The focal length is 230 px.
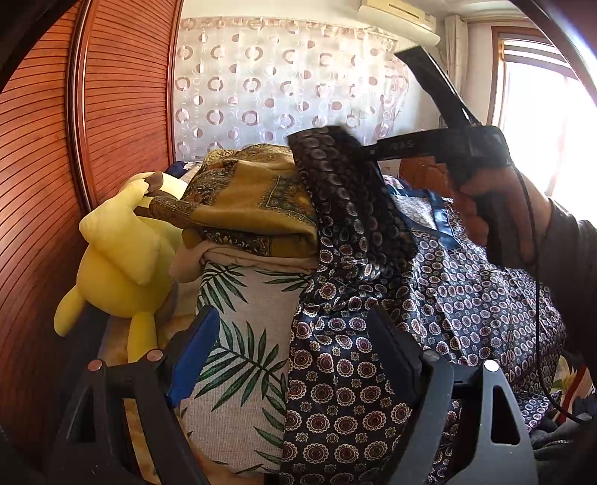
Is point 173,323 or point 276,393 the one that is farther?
point 173,323

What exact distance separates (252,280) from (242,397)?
0.12 meters

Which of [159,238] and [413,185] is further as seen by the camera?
[413,185]

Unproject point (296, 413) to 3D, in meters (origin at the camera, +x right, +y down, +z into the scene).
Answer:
(0.002, 0.107, 0.125)

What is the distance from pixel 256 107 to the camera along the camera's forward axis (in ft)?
5.51

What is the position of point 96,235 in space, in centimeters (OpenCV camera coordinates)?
(-32.6, -2.5, 28.0)

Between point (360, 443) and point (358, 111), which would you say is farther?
point (358, 111)

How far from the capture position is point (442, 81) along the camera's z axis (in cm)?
11.2

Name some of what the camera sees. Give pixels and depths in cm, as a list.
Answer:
- folded mustard-gold paisley cloth (254, 202): 23.9 cm

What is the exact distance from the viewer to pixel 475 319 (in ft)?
0.65

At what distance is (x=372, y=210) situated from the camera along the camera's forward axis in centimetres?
22.7

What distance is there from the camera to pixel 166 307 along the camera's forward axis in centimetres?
42.9

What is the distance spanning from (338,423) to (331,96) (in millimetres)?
2178

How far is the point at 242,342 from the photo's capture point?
169 millimetres

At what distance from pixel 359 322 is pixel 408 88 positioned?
2.43m

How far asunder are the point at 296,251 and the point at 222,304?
88mm

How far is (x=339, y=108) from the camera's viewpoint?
175.6 centimetres

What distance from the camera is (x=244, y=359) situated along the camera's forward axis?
0.16 m
